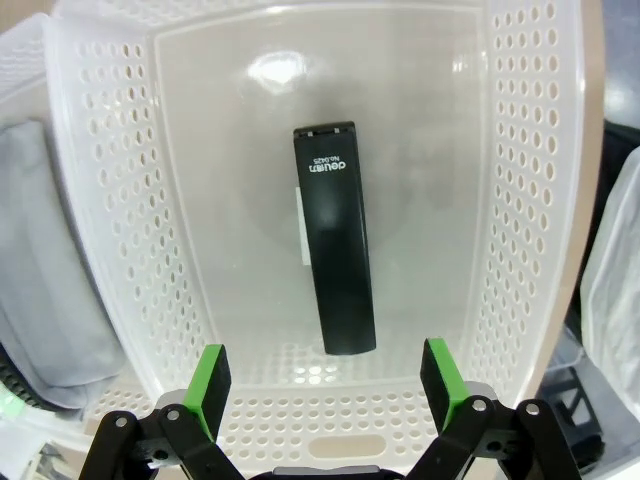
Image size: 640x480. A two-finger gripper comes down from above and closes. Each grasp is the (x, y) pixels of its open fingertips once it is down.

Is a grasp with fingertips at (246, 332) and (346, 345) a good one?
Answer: No

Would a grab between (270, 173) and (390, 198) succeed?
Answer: Yes

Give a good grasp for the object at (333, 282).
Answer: [[293, 241], [383, 230]]

